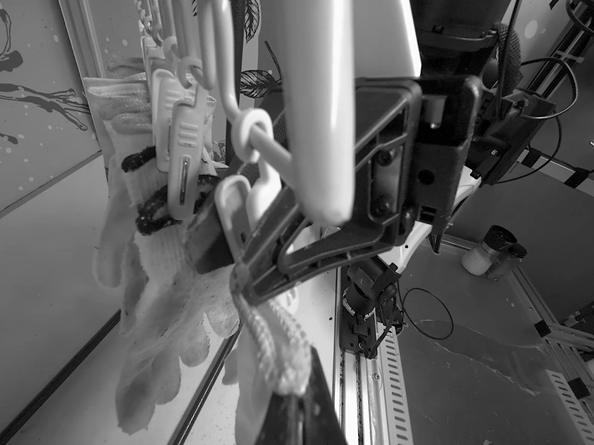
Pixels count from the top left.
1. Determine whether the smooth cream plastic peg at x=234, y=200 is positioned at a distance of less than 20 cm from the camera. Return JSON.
{"value": true}
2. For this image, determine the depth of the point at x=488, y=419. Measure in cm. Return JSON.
{"value_cm": 44.4}
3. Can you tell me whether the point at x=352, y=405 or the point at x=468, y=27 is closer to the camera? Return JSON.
{"value": "point at x=468, y=27"}
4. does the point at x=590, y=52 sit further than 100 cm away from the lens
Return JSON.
{"value": false}
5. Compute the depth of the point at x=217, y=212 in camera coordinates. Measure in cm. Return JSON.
{"value_cm": 8.6}
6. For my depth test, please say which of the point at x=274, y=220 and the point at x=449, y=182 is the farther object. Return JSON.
{"value": "point at x=449, y=182"}
